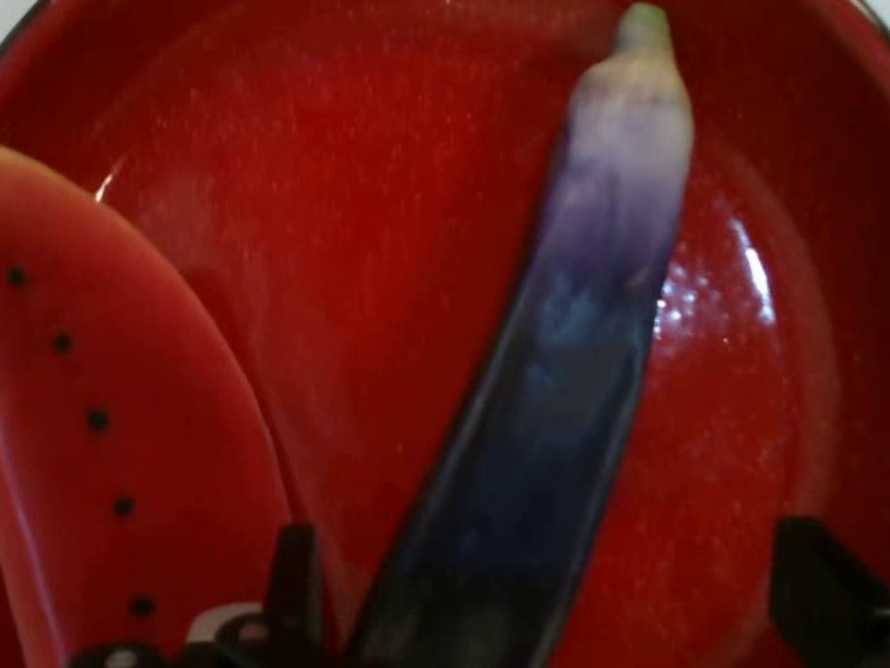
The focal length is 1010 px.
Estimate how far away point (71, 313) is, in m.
0.20
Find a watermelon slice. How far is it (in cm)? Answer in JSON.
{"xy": [84, 426], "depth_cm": 19.3}
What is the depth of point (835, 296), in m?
0.23
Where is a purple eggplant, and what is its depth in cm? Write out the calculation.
Pixel: (554, 426)
Edge pixels: (499, 333), (641, 391)
Apparent size = √((641 − 499)² + (391 − 333)²) = 153 px
Real size ≈ 3.1 cm
Distance = focal length × real size / apparent size = 1010 × 3.1 / 153 = 20.5 cm
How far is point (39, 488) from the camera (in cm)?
18.0
